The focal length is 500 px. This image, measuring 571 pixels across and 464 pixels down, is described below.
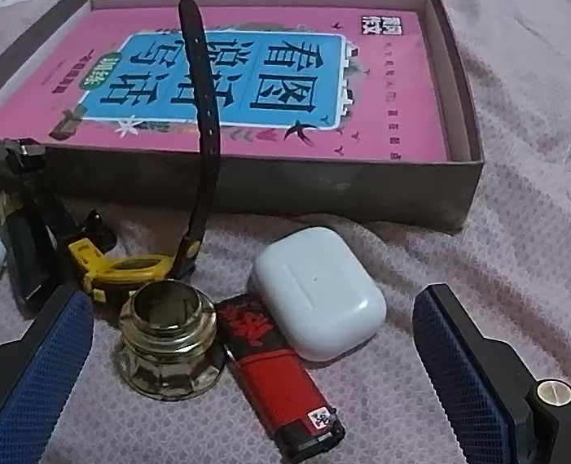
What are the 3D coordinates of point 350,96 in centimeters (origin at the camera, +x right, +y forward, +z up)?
(4.0, 29.5, 8.1)

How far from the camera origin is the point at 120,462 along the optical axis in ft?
0.553

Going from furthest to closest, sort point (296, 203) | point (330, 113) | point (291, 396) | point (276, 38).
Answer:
1. point (276, 38)
2. point (330, 113)
3. point (296, 203)
4. point (291, 396)

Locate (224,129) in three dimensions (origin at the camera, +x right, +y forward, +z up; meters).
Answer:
(-0.034, 0.279, 0.058)

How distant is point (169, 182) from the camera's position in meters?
0.237

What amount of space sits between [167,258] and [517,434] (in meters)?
0.182

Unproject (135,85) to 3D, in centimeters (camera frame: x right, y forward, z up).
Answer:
(-10.0, 31.3, 9.6)

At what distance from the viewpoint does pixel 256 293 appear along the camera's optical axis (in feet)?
0.722

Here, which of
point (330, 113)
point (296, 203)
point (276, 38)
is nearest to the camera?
point (296, 203)

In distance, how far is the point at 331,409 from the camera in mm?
178

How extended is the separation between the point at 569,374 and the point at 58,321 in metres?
0.191

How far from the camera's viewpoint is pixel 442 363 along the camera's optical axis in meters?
0.102

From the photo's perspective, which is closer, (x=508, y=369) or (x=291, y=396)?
(x=508, y=369)

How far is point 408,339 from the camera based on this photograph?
0.672 feet

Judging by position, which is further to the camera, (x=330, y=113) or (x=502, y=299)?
(x=330, y=113)

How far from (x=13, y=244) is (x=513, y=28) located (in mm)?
389

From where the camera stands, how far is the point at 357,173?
217mm

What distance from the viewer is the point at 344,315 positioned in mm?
199

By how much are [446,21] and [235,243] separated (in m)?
0.204

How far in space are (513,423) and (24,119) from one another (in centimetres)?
32.1

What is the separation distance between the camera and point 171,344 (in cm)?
17.7

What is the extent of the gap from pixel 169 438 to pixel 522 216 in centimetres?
18.8

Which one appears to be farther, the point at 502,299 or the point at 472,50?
the point at 472,50
